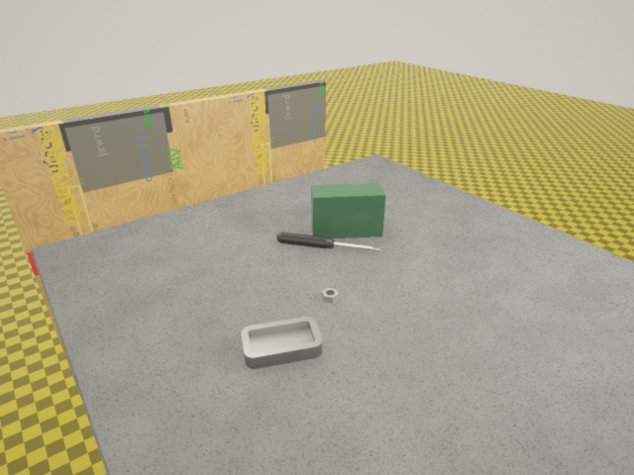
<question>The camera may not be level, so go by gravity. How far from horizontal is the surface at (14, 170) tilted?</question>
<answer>~90 degrees</answer>
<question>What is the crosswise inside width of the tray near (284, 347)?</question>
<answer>~32 millimetres</answer>
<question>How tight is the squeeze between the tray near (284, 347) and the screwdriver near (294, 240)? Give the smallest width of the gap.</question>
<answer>~153 millimetres</answer>
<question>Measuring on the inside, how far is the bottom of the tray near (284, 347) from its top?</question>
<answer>~8 millimetres</answer>
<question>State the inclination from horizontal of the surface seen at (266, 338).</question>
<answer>~1 degree</answer>
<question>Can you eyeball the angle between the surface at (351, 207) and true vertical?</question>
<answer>~0 degrees</answer>
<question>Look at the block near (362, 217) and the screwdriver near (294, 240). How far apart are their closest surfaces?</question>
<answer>~9 millimetres</answer>
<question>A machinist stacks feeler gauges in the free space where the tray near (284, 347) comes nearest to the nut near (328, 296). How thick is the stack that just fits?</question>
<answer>~46 millimetres</answer>
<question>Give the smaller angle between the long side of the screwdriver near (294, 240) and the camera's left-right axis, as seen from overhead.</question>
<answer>~13 degrees</answer>
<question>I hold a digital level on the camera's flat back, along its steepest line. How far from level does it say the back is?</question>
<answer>~60 degrees</answer>
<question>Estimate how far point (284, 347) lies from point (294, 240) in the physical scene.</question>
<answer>~207 millimetres</answer>
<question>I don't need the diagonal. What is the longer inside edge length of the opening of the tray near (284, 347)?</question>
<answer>~62 millimetres</answer>
